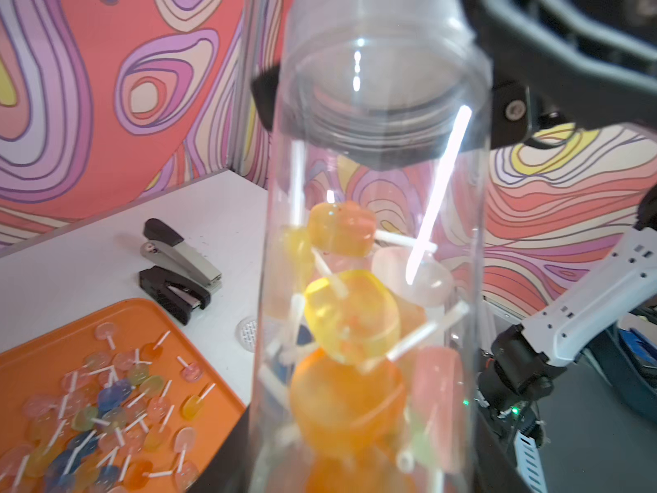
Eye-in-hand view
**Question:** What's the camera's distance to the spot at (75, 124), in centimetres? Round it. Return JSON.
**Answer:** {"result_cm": 46}

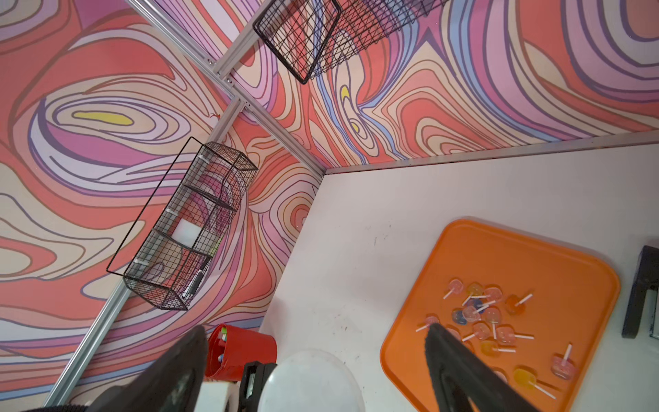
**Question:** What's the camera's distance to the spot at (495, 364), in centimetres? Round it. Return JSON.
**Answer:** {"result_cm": 33}

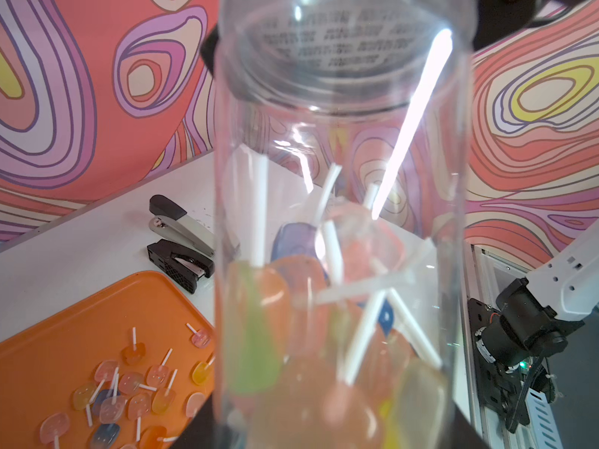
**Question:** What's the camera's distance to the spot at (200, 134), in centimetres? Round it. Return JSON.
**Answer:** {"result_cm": 72}

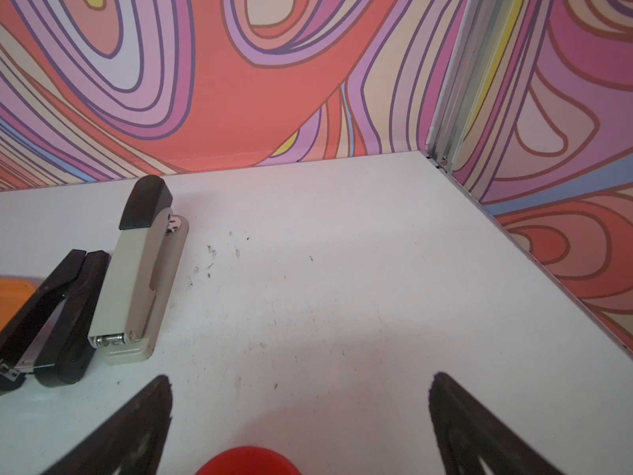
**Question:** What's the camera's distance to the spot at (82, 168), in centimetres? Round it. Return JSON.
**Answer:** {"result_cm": 38}

